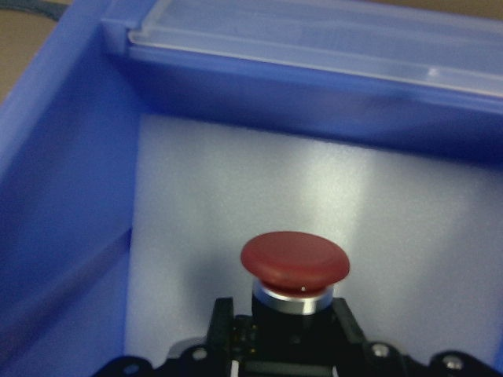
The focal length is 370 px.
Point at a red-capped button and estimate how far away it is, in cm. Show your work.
Position in the image: (294, 262)
Endpoints: (242, 263), (348, 263)
Apparent size = 348 - 242 = 106 px
Physical size ≈ 3.8 cm
Distance = focal length * physical size / apparent size = 370 * 3.8 / 106 = 13.3 cm
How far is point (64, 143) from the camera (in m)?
0.10
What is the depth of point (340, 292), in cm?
16.7
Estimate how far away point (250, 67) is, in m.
0.11
